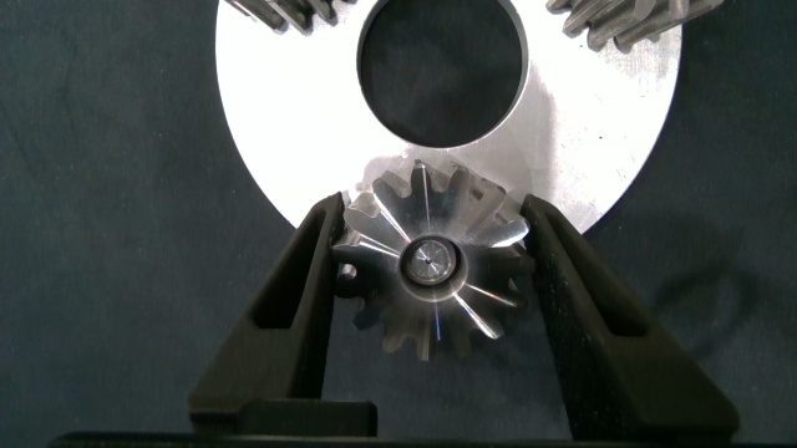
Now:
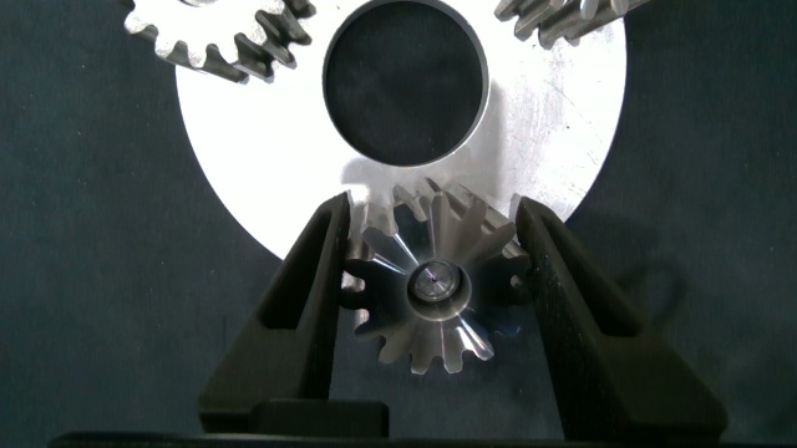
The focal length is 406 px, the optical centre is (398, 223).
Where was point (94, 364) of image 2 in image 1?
[168, 365]
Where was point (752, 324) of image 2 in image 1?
out of view
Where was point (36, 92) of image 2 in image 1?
[98, 90]
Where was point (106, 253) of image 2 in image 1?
[173, 251]
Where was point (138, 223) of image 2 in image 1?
[202, 218]
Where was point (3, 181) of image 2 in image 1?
[74, 183]
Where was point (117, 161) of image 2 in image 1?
[178, 154]
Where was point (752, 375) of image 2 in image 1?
out of view
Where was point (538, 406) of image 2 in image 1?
hidden
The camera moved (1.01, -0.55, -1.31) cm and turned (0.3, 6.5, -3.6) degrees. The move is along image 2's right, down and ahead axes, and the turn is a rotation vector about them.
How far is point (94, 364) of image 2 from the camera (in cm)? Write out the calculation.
Same point in image 1: (168, 365)
Lens distortion: small
With the camera's turn undone = (168, 365) rotated by (-0.3, -6.5, 3.6) degrees = (93, 361)
Disparity in y = 361 - 364 = -3 px, too small to triangulate
Depth ~ 14.6 cm
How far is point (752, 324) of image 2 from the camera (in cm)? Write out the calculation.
Same point in image 1: out of view, so can't triangulate
Depth ~ 15.7 cm
